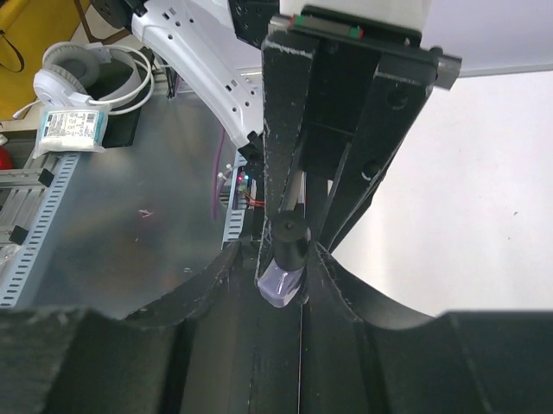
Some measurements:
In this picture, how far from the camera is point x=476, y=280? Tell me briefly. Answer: Around 17.7 in.
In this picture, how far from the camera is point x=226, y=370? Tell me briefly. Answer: Around 4.2 in.
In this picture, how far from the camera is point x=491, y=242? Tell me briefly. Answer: Around 18.6 in.
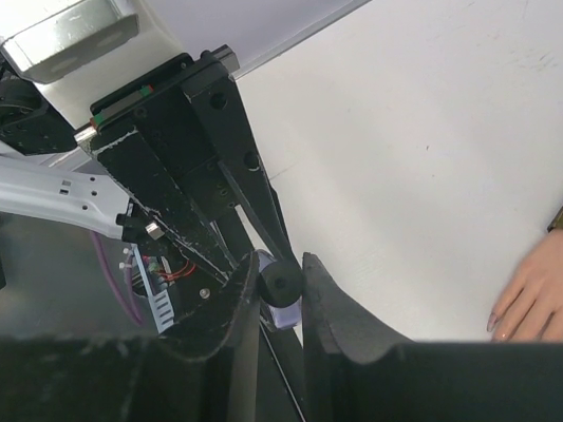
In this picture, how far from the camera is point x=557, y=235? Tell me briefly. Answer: Around 17.1 in.
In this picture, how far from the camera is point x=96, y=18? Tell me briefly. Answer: Around 5.0 in.
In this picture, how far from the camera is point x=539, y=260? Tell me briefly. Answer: Around 17.1 in.
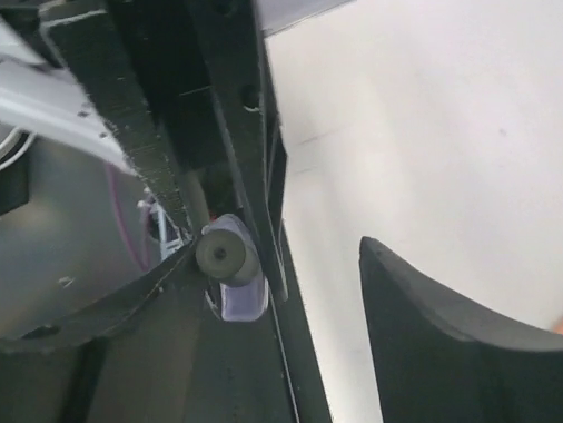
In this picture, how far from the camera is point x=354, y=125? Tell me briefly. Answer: Around 21.6 in.
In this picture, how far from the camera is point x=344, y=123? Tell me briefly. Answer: Around 21.9 in.
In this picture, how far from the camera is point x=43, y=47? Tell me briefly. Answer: Around 10.7 in.
